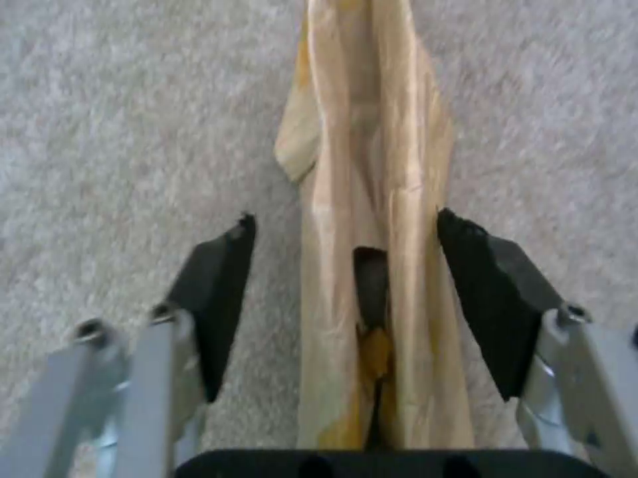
Work out whether the paper at 372,218 or pixel 119,285 is the more distant one. Reply in plain English.

I think pixel 119,285.

Find the depth of pixel 277,62. Reply in plain English.

It's roughly 16.9cm from the lens.

Depth estimate for pixel 146,48, please. Reply in plain English.

I'd estimate 17.4cm.

How much distance separates the camera from pixel 610,167? Reply in plain English.

Its depth is about 15.1cm.

Does pixel 31,213 sit beyond the 7cm mark from the camera? Yes or no?

yes

So how far away from us is pixel 14,123 in this picture? Reply in plain English.

Depth: 17.0cm.

distance from camera to pixel 84,146? Reply in plain English.

The camera is 16.6cm from pixel 84,146.

